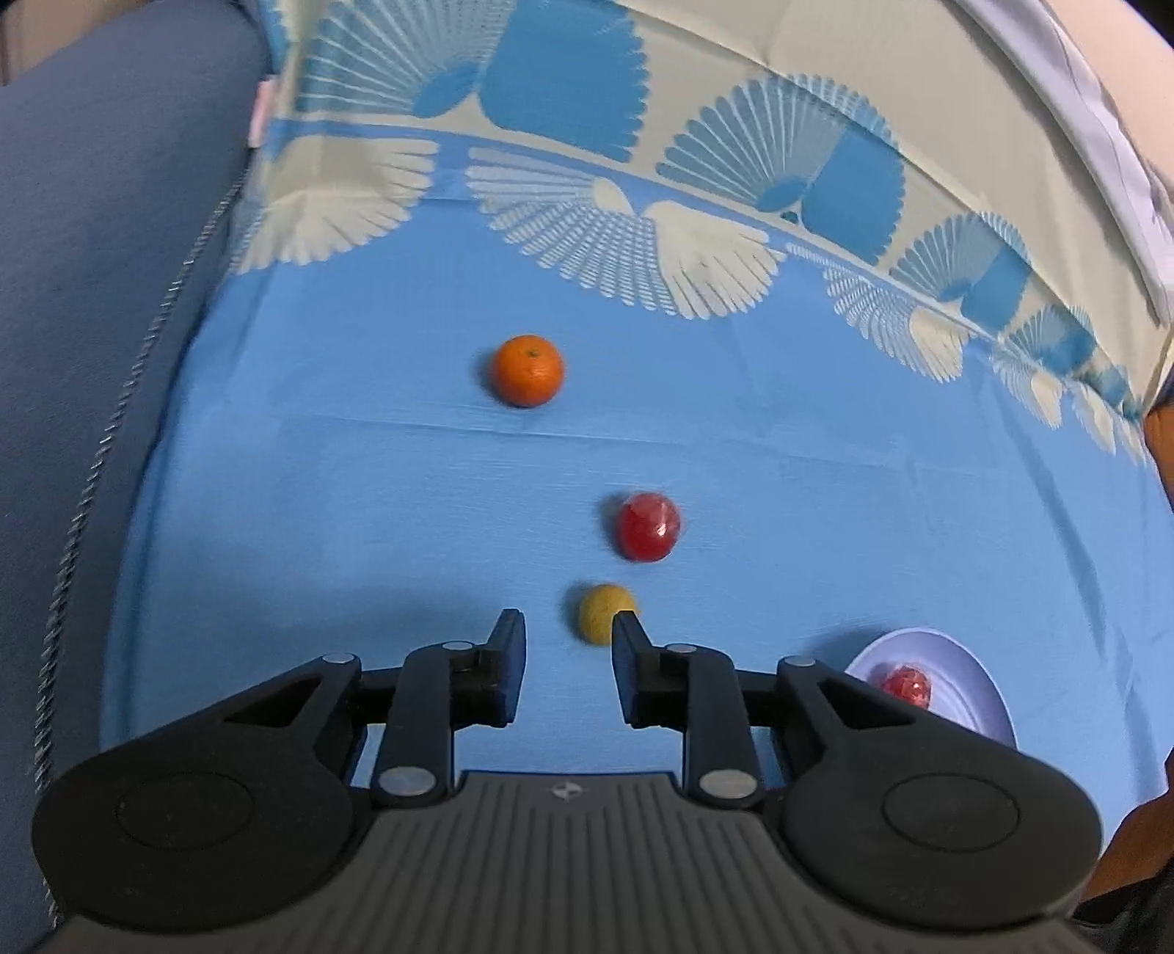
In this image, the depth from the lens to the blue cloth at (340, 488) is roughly 237mm.
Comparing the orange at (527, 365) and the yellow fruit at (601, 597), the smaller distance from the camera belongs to the yellow fruit.
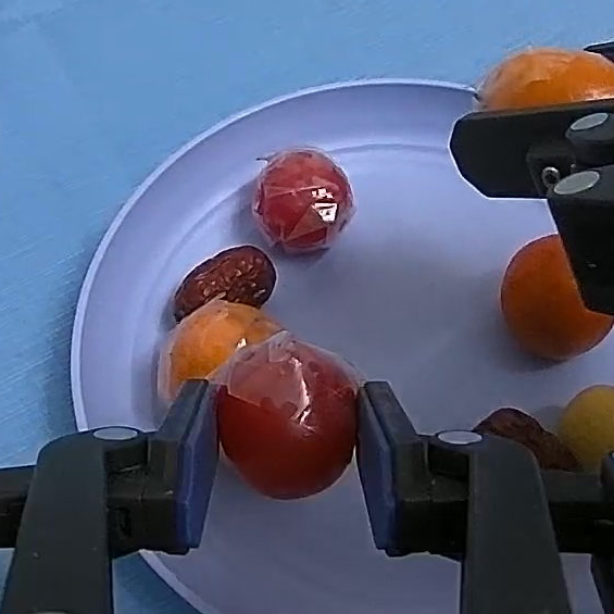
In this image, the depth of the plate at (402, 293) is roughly 258mm.
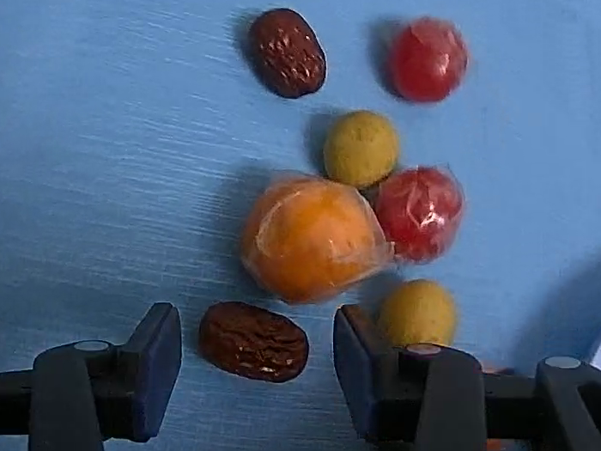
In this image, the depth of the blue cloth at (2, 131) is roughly 195mm.
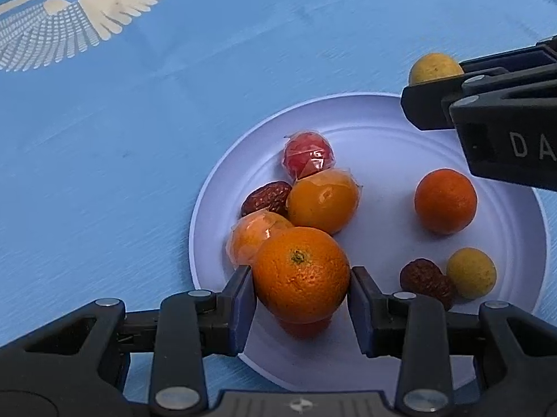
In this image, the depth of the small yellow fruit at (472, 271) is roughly 201mm.
